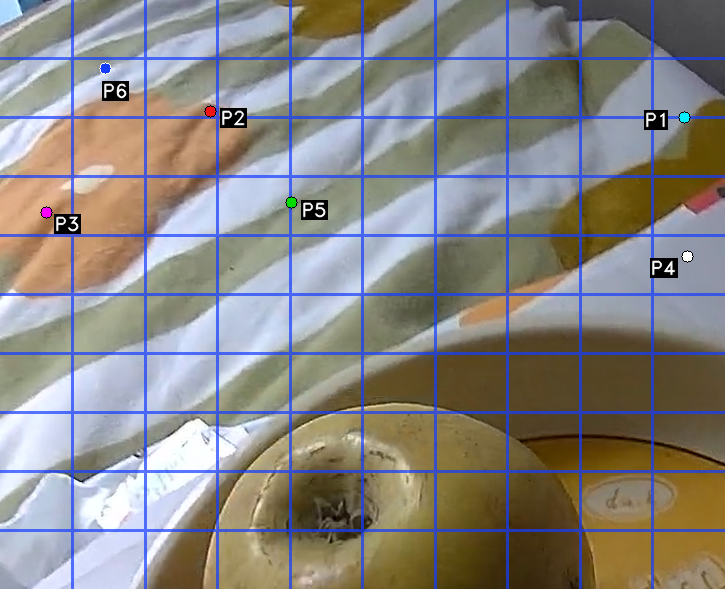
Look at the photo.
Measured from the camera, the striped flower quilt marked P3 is 25.5 inches away.
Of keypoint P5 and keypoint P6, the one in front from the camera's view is keypoint P5.
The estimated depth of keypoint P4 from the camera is 9.6 inches.
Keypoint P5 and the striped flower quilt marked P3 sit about 8.9 inches from each other.
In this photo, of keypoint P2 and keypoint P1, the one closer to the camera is keypoint P1.
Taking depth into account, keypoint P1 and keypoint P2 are 16.5 inches apart.
